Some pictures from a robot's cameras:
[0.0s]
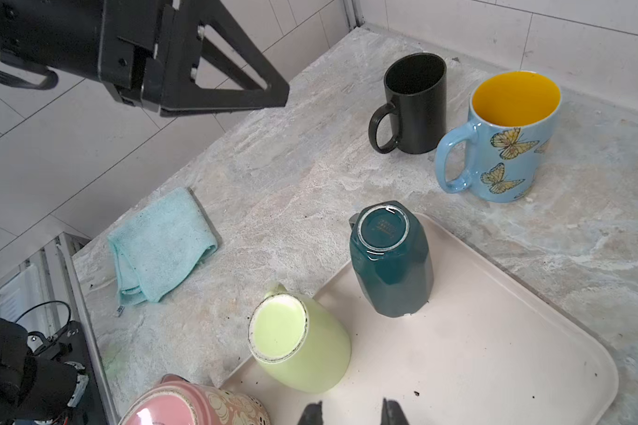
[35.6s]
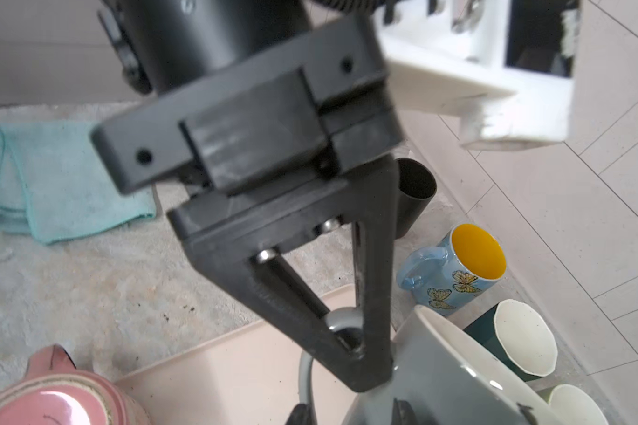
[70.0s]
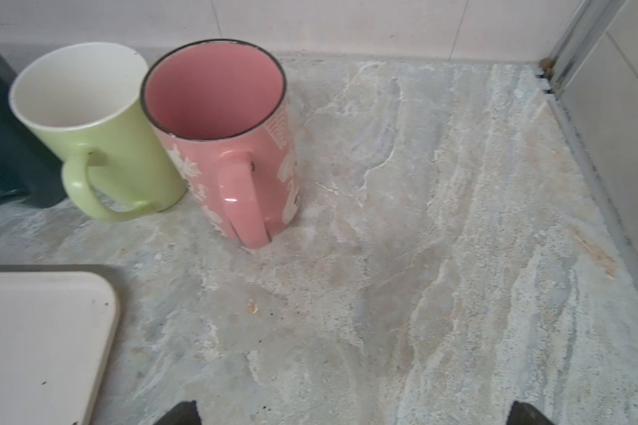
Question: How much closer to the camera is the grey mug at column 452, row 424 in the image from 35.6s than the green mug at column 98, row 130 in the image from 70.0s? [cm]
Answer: 9.3cm

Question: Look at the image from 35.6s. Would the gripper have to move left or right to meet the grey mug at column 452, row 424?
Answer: right

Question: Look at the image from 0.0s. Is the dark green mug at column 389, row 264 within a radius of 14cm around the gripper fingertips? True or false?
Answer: false

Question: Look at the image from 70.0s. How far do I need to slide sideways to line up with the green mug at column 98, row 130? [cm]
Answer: 15.4cm to the left

